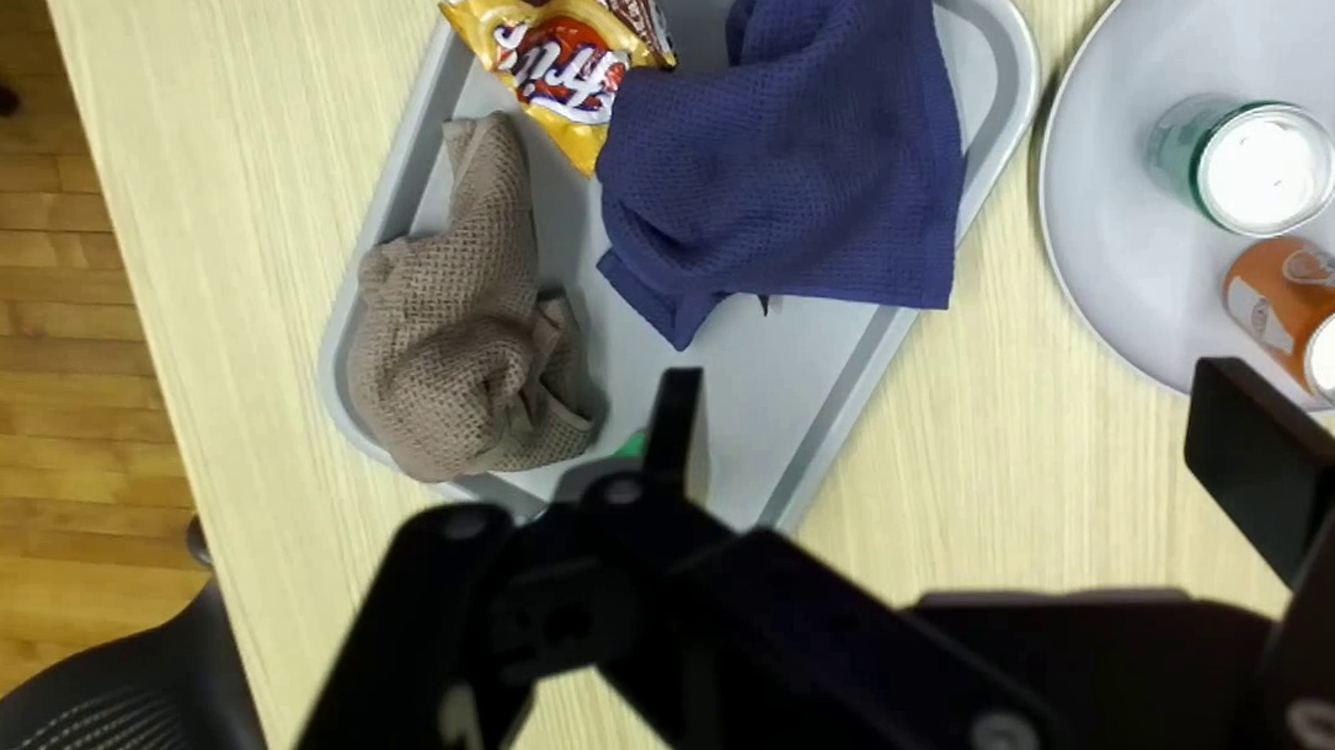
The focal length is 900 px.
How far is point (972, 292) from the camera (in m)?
0.507
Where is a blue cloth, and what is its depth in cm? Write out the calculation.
Pixel: (779, 164)
Endpoints: (613, 112), (953, 100)
Size in pixels = √((953 − 613)² + (112 − 100)²) = 340 px
Physical size ≈ 17.5 cm
Distance = focal length × physical size ÷ size in pixels = 900 × 17.5 ÷ 340 = 46.3 cm
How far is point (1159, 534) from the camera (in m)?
0.532
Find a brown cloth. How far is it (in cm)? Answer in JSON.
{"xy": [468, 360], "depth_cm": 47.0}
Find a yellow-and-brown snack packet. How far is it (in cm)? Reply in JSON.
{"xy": [560, 26], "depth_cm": 46.2}
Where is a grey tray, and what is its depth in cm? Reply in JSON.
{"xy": [796, 360], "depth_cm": 52.7}
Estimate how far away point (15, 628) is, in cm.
161.8
